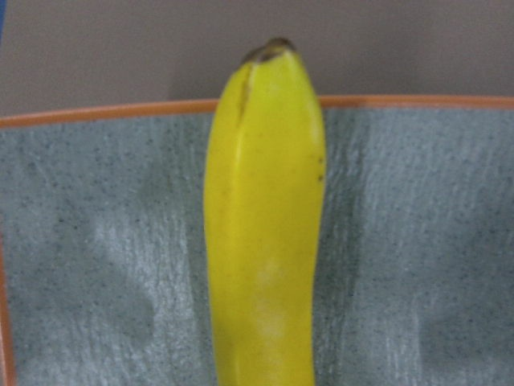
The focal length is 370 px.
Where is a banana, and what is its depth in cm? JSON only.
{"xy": [265, 166], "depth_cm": 10.6}
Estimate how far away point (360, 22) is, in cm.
18.1
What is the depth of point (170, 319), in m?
0.150
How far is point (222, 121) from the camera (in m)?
0.106
